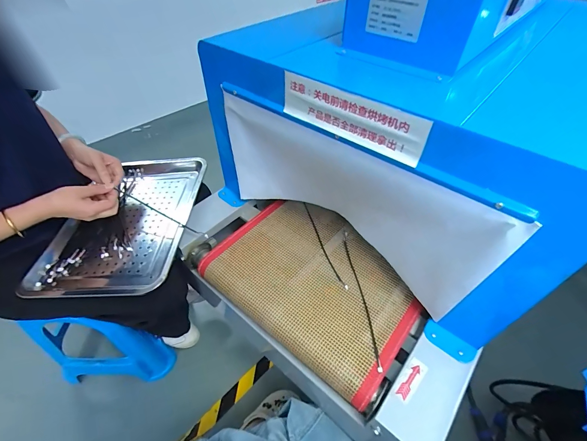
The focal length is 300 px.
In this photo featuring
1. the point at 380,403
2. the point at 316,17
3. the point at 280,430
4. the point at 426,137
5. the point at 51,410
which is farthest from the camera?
the point at 51,410

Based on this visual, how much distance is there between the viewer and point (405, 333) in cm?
50.6

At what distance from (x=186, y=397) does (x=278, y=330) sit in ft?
2.720

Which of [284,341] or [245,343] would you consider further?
[245,343]

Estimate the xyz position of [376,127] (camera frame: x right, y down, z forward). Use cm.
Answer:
(10.4, -11.7, 37.5)

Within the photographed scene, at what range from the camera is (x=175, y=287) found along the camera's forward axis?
65.0 centimetres

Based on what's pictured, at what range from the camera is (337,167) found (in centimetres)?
52.2

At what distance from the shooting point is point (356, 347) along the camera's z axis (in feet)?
1.659

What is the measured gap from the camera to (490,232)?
35.4 centimetres

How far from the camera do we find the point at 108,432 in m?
1.071

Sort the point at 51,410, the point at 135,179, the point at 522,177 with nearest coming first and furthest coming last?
the point at 522,177, the point at 135,179, the point at 51,410

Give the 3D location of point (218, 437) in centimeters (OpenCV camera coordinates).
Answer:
(-13.2, 38.4, 53.0)

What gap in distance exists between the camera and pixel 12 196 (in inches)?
22.95

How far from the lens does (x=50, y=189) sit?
2.009 feet

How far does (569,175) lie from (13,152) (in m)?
0.856

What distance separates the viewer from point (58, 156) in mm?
638

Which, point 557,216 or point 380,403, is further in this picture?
point 380,403

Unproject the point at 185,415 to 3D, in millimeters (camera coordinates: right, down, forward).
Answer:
(-398, 719, 1107)

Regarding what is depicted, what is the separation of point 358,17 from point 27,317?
2.953 feet

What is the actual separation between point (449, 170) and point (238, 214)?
0.486m

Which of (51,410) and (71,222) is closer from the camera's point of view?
(71,222)

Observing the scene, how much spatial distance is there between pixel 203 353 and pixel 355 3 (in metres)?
1.181

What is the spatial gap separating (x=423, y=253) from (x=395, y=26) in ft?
1.122
